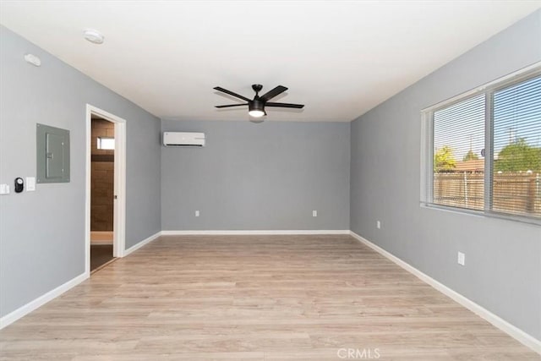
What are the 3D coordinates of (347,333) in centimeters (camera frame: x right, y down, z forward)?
(61, 121, 221)

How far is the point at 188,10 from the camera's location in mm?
2039

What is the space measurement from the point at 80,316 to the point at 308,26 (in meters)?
3.15

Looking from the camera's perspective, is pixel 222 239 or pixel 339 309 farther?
pixel 222 239

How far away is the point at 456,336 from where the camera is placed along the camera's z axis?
7.11 feet

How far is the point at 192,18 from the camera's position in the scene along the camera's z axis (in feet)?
7.01

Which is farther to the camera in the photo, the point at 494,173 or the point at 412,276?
the point at 412,276

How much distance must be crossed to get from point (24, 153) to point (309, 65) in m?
2.85

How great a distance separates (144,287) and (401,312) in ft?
8.79

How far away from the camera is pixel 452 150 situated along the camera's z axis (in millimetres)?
3053

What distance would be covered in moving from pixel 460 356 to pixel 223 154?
5.03 m

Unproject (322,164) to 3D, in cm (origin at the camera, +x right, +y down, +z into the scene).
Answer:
(114, -35, 612)

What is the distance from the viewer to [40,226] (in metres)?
2.65

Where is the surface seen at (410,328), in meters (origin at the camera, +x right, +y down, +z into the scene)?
(1.15, 1.21, 2.28)

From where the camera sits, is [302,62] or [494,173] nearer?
[494,173]

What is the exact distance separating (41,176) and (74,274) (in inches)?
47.5

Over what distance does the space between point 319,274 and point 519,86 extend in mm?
2714

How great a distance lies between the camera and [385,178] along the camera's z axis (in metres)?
4.41

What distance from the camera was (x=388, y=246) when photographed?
4.27m

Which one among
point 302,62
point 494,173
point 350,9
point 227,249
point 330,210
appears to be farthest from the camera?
point 330,210

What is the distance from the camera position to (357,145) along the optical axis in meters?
5.69

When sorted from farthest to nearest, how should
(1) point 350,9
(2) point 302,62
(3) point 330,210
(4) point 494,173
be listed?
(3) point 330,210, (2) point 302,62, (4) point 494,173, (1) point 350,9

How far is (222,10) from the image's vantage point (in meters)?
2.04
